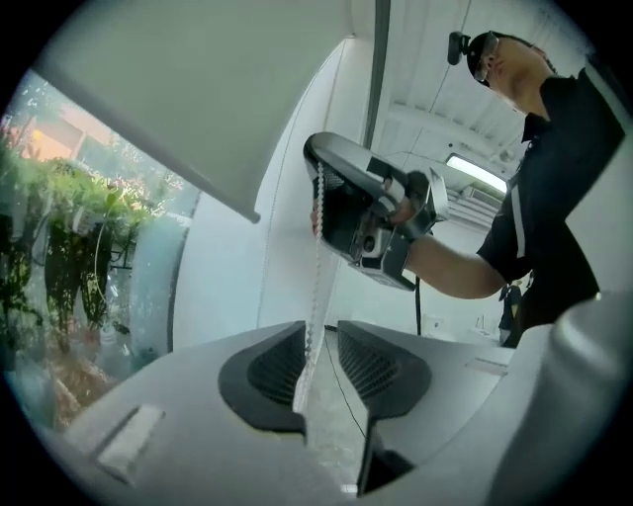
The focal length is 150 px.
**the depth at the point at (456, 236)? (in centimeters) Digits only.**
222.7

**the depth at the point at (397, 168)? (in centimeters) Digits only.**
13.2

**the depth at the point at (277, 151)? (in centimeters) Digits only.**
31.1

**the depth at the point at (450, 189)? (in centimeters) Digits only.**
194.1

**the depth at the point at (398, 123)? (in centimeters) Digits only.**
131.1

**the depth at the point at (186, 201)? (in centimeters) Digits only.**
30.1

